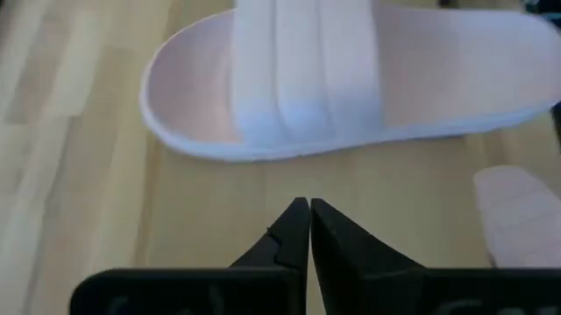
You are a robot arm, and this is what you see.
1. How far is the spot at (39, 294) away from the spot at (17, 45)? Report lengths in inches. Answer in JSON.
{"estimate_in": 12.1}
2. Work out how far the spot at (131, 99) is from the camera's viewpoint. Report lengths in inches. Answer in JSON.
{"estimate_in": 13.6}
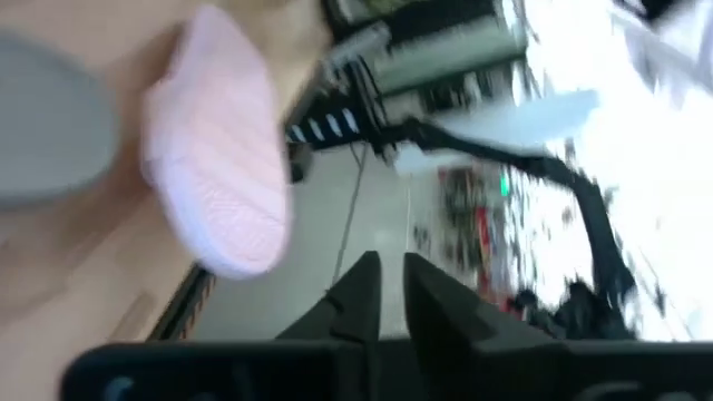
3. How far is the spot at (135, 172) away from the spot at (163, 234)? Report lengths in inches. Answer in JSON.
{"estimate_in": 2.0}
4. Work out how far the spot at (135, 172) is from the camera's viewpoint. Report lengths in inches. Answer in JSON.
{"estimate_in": 10.1}
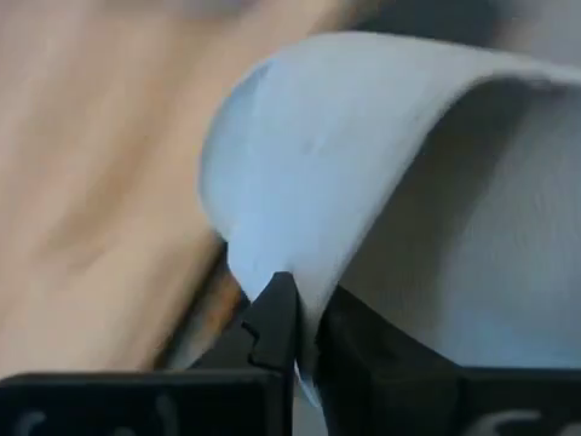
5. How far is the spot at (18, 297) away from the spot at (350, 379)? Report lengths in inches. Answer in JSON.
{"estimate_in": 10.8}
6. Work out how far the spot at (90, 182) is from the camera's viewpoint. Report lengths in inches. Answer in JSON.
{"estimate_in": 10.2}
